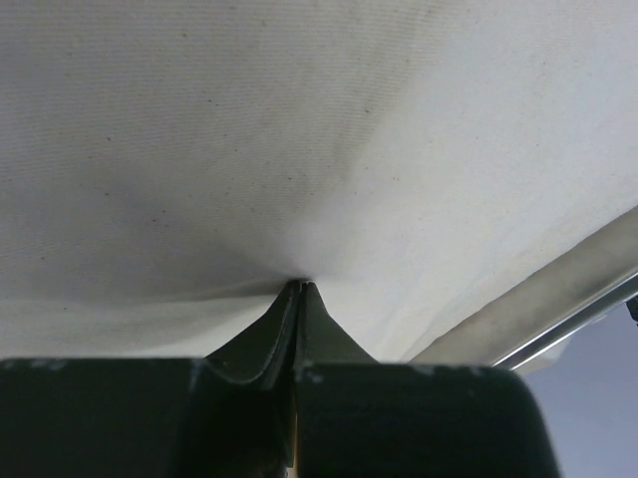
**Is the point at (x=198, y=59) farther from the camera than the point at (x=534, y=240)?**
Nope.

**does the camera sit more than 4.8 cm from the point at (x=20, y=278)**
Yep.

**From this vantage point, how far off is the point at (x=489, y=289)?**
24.4 cm.

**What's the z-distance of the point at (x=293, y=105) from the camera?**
8.3 cm.

